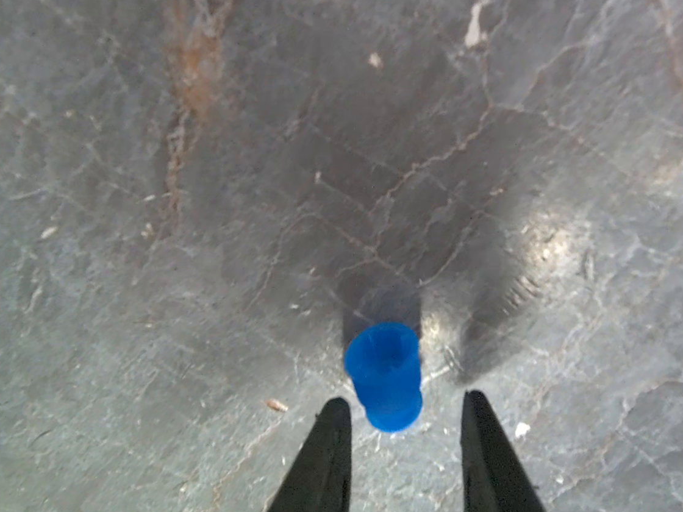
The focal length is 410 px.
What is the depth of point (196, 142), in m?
0.088
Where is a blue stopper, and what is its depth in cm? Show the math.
Position in the image: (384, 351)
Opposite edges: (352, 380), (420, 374)
Apparent size = √((420 − 352)² + (380 − 374)²) = 68 px
Real size ≈ 1.6 cm
Depth = focal length × real size / apparent size = 410 × 1.6 / 68 = 9.6 cm
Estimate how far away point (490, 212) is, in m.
0.089
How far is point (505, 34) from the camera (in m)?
0.078
